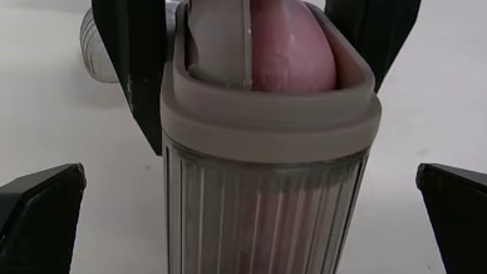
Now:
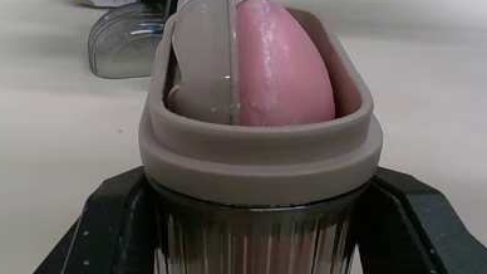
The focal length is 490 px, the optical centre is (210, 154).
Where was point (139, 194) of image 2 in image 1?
on the gripper
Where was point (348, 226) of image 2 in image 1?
on the gripper
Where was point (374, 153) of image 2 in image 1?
on the gripper
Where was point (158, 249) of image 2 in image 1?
on the gripper
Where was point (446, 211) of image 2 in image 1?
on the gripper
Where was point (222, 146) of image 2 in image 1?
moved
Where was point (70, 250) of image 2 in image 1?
on the gripper
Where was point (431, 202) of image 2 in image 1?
on the gripper
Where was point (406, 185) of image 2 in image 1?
on the gripper
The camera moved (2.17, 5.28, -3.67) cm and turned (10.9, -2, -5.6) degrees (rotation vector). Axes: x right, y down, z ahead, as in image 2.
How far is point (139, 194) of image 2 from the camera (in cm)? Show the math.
Match in image 1: it moves with the camera, so can't triangulate
Estimated depth ≈ 8.2 cm
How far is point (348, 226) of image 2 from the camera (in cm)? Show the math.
Match in image 1: it moves with the camera, so can't triangulate
Estimated depth ≈ 8.5 cm
